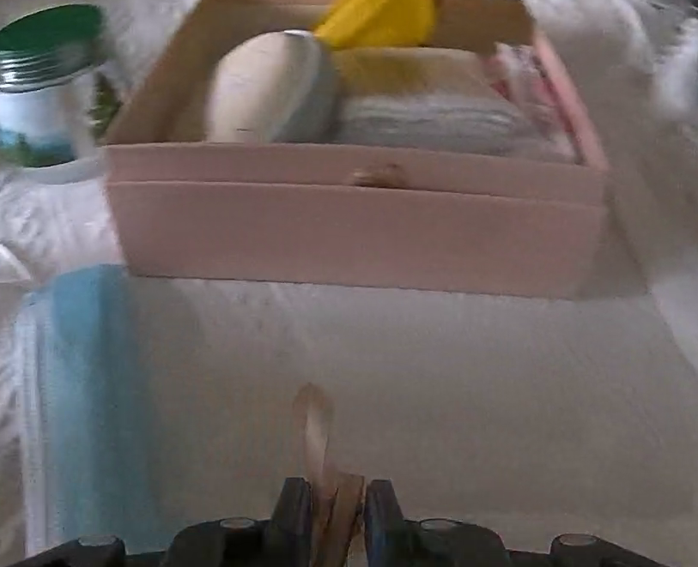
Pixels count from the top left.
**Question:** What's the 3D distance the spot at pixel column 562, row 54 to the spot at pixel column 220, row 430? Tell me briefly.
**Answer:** Best guess: 0.32 meters.

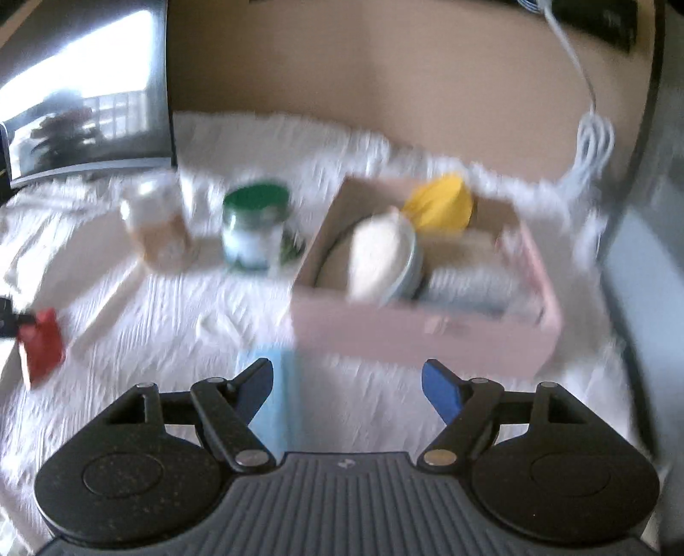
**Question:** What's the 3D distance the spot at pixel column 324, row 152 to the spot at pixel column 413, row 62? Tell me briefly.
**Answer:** Best guess: 0.16 meters.

